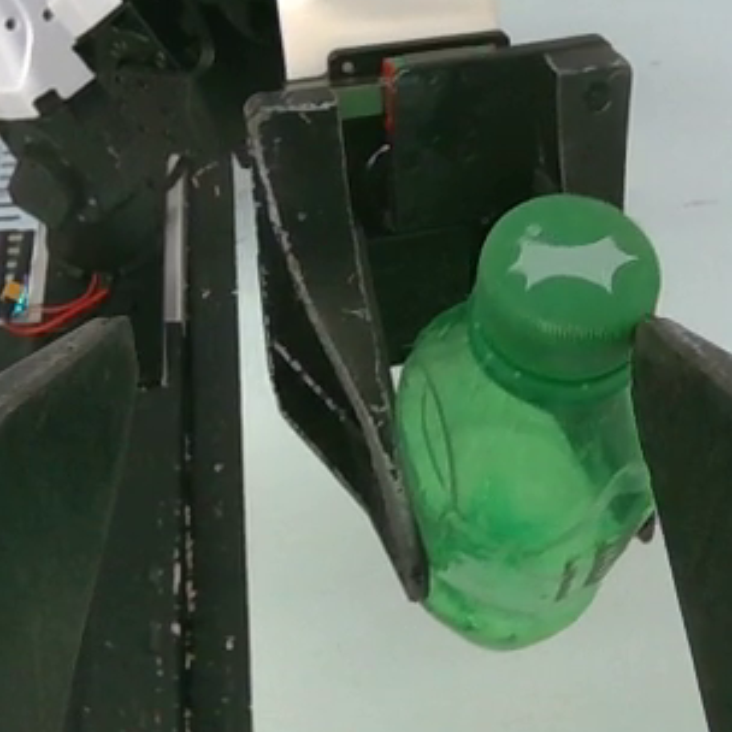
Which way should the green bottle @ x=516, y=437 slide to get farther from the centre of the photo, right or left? right
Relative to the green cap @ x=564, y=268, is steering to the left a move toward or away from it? away from
